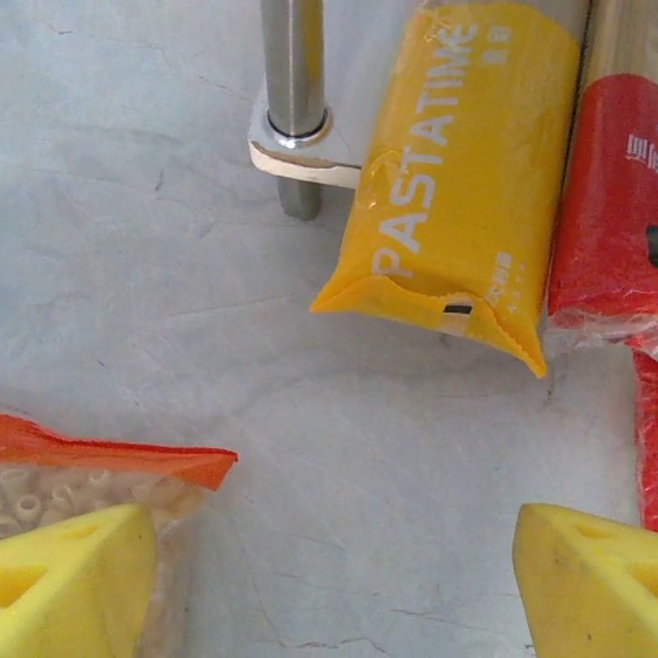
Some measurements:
Q1. Which thirds line could the yellow spaghetti pack located at (446,243) reach without crossing the centre of the frame: left or right?
A1. right

Q2. Is the red pack located at (657,266)'s center x pixel coordinate greater than the yellow spaghetti pack located at (446,243)'s?
A2. yes

Q3. With x increasing rightward, is the step dx from the red pack located at (657,266) to the image centre positive?
A3. no

